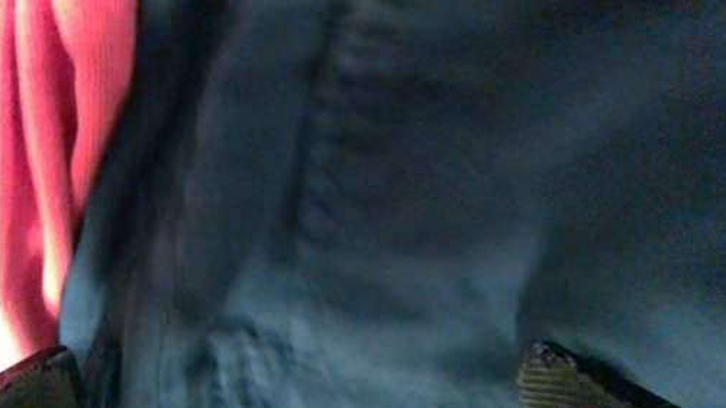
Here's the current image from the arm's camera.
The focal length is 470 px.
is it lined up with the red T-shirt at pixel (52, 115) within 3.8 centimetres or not No
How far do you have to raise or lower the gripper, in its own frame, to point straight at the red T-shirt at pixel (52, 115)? Up 49 millimetres
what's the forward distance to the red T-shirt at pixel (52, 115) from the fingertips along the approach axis 12 millimetres
